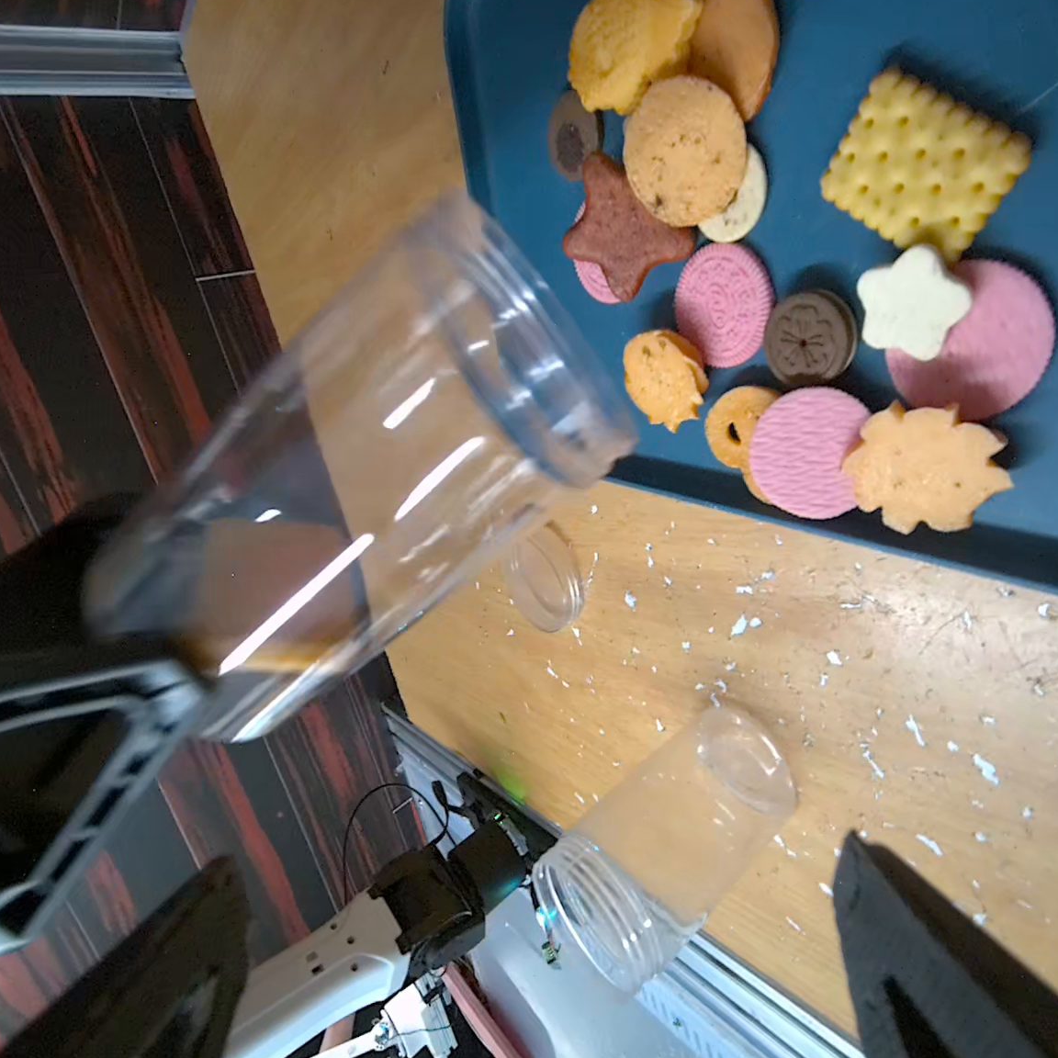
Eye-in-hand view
Can you tell whether the orange cookie near x=681, y=130 is broader than 70 mm? (yes/no)
no
